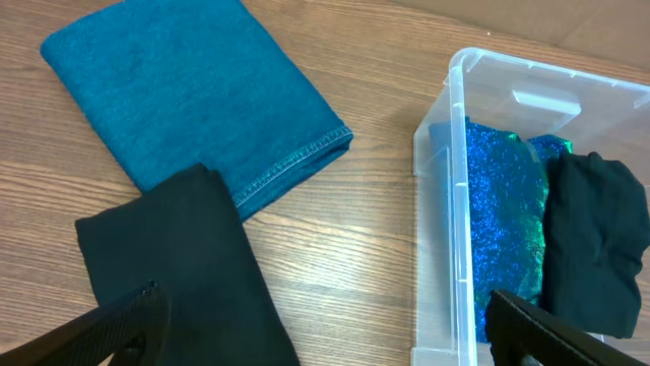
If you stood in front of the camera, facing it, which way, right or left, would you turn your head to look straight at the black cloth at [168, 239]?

right

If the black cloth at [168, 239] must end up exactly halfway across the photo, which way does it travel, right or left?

right

